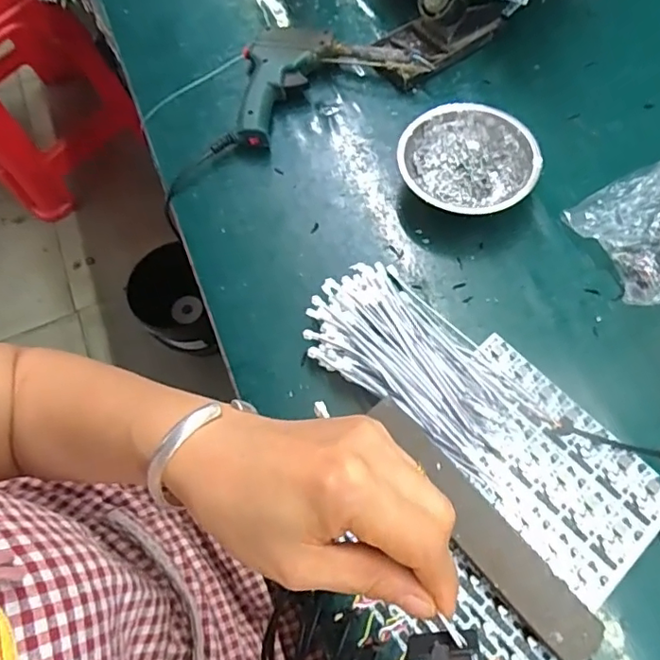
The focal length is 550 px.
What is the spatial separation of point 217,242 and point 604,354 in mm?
370

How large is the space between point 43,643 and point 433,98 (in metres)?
0.556

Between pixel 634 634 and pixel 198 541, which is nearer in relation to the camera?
pixel 634 634

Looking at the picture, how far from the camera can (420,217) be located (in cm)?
51.7

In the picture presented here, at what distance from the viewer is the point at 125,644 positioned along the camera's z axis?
319mm

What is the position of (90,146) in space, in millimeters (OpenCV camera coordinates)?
(-649, -505, 1562)

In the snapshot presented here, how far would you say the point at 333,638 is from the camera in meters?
0.383

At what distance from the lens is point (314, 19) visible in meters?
0.663

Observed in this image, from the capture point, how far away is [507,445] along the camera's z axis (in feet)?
1.295

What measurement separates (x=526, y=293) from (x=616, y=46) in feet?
1.135

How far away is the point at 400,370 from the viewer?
0.424 m

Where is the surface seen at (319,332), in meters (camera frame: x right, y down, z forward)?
(-0.008, 0.002, 0.463)

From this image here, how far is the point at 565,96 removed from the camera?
55.3cm

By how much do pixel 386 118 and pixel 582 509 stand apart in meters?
0.424

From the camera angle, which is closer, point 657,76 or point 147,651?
point 147,651

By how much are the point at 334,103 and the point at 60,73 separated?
1353 mm

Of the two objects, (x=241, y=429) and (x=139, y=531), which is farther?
(x=139, y=531)

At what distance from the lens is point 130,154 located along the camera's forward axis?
1.511 metres

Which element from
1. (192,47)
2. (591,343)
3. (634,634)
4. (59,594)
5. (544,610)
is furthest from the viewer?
(192,47)

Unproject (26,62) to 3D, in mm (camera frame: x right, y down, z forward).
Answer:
(-831, -739, 1586)

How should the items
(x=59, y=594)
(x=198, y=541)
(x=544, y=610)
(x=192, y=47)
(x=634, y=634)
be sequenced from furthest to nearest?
(x=192, y=47) → (x=198, y=541) → (x=634, y=634) → (x=544, y=610) → (x=59, y=594)

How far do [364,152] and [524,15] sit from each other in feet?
0.862

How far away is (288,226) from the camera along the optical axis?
0.533 metres
